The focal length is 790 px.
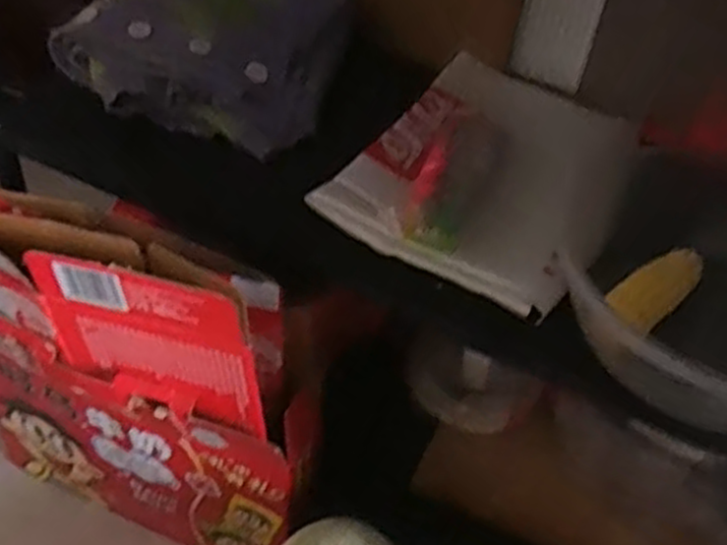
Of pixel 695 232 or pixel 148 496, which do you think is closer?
pixel 695 232

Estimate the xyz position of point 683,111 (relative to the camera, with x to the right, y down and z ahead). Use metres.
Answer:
(0.349, -0.176, 0.846)

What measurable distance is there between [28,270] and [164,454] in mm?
255

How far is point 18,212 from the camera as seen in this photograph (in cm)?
73.6

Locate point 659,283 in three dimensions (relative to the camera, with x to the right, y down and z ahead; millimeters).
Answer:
(254, 10, 666)

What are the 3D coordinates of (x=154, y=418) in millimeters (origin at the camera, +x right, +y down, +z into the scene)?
(-191, 134, 739)

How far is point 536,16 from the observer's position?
2.927 feet

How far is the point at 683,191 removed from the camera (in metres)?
0.736

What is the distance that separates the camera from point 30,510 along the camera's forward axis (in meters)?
0.997

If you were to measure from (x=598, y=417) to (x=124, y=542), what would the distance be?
1.935 feet

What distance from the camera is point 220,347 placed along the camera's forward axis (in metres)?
0.670

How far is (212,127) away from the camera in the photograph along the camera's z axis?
2.717 feet

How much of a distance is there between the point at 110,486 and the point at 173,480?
0.114 m

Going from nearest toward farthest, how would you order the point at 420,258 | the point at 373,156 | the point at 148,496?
the point at 420,258 → the point at 373,156 → the point at 148,496

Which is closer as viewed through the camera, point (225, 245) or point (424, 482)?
point (225, 245)

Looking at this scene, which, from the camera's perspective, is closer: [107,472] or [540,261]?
[540,261]

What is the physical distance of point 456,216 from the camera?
0.727 metres

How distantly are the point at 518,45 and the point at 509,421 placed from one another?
1.495 ft

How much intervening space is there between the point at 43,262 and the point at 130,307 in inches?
3.17

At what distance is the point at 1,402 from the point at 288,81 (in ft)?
1.641

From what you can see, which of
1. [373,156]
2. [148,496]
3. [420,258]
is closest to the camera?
[420,258]

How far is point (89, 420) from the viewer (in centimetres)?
84.4

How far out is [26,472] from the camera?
1.037 meters
